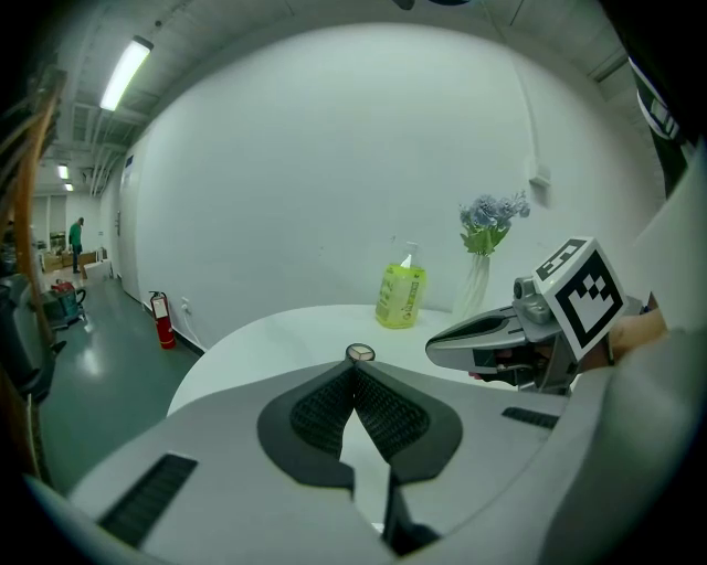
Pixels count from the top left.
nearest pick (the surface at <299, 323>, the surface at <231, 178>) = the surface at <299, 323>
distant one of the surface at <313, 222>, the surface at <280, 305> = the surface at <280, 305>
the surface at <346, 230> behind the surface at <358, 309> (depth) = 9.0 centimeters
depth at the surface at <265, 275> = 66.7 centimeters
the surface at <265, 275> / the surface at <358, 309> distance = 44.3 centimeters
